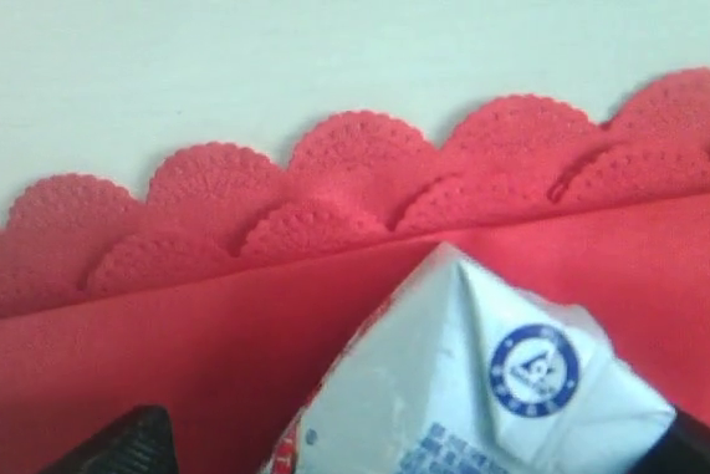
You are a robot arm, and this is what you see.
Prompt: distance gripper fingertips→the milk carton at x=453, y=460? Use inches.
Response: ~1.0 inches

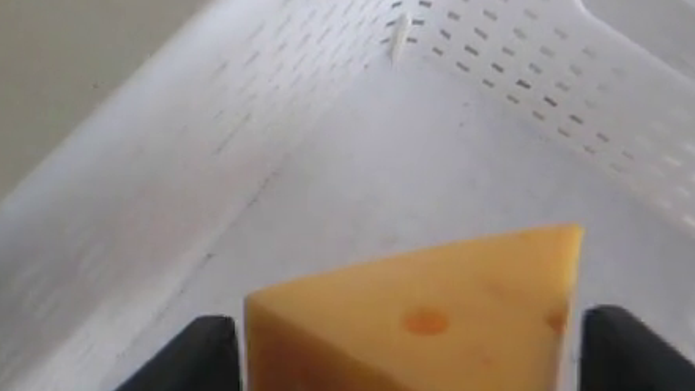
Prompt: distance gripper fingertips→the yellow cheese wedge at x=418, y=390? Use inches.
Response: ~0.9 inches

